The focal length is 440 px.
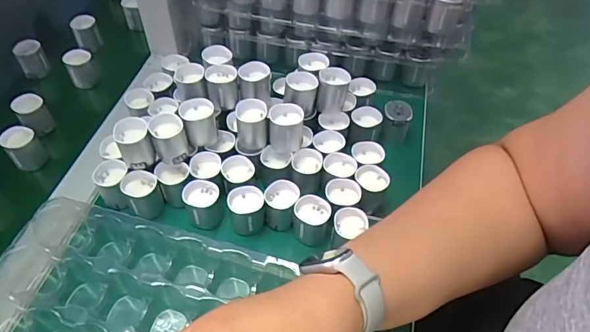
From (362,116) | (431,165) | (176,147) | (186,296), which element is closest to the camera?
(186,296)

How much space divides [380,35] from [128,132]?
11.40 inches

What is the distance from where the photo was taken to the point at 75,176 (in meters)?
0.444

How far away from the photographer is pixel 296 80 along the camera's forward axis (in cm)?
42.5

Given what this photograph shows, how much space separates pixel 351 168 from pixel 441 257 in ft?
0.464

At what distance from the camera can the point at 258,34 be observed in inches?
20.57

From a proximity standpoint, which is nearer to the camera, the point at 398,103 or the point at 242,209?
the point at 242,209

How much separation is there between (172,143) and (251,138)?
6.9cm

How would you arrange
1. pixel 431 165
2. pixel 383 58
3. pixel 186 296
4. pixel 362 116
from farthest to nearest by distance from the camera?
pixel 431 165 → pixel 383 58 → pixel 362 116 → pixel 186 296

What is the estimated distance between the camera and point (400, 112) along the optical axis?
1.459 feet

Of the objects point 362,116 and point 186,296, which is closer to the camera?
point 186,296

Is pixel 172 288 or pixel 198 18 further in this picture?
pixel 198 18

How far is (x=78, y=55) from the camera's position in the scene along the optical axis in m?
0.511

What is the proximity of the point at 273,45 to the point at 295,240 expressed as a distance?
0.811 feet

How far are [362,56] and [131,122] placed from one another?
269mm

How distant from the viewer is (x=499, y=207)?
315 mm

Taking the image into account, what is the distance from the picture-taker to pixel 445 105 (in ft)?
5.183

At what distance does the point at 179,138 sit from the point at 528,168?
0.906 ft

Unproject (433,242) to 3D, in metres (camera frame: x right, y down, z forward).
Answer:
(0.091, 0.051, 0.287)

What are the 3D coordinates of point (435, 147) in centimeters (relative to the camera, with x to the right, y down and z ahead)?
(48.8, -6.2, 152.8)

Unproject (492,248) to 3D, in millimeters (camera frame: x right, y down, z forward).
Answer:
(138, 58, 305)

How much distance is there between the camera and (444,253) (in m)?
0.285

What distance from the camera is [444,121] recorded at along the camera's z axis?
1.572 metres
